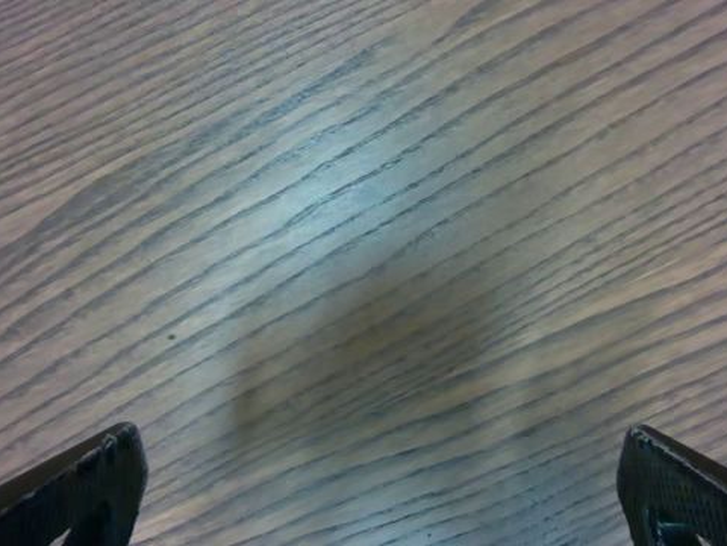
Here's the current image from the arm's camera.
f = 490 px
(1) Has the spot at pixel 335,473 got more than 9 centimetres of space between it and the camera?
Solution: yep
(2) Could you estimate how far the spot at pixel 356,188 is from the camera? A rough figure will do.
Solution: 18 centimetres
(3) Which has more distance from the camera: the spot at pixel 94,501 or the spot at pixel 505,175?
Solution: the spot at pixel 505,175
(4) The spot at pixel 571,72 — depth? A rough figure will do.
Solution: 18 centimetres
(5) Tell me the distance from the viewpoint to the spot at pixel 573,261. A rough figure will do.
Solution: 18 centimetres
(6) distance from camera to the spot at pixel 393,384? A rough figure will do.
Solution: 18 centimetres
